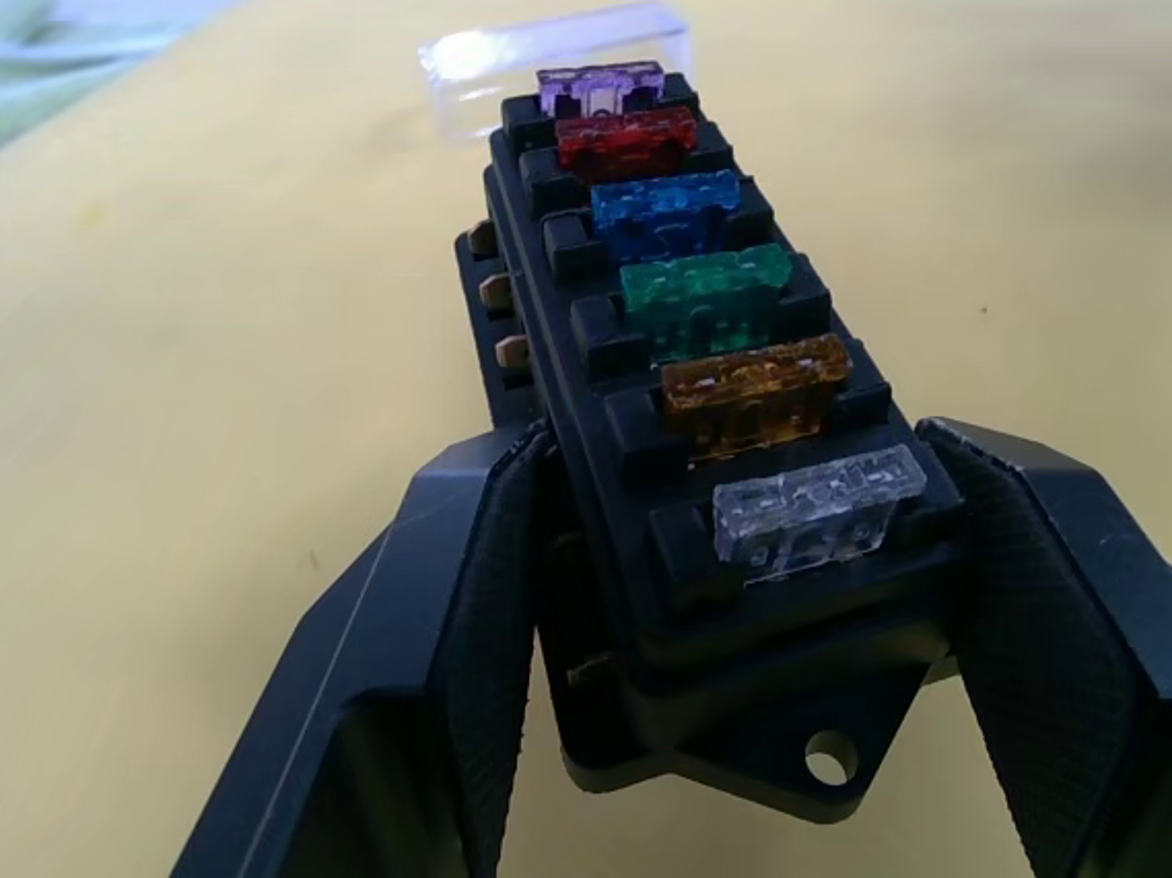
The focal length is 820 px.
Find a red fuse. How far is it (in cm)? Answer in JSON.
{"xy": [641, 145], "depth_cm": 11.4}
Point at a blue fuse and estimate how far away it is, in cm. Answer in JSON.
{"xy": [664, 217], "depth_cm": 10.2}
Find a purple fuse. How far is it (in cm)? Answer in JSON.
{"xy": [608, 89], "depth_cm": 12.2}
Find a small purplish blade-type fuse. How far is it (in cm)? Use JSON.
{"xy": [802, 518], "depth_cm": 7.3}
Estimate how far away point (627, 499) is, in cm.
8.0
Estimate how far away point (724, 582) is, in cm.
7.2
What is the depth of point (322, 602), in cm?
6.5
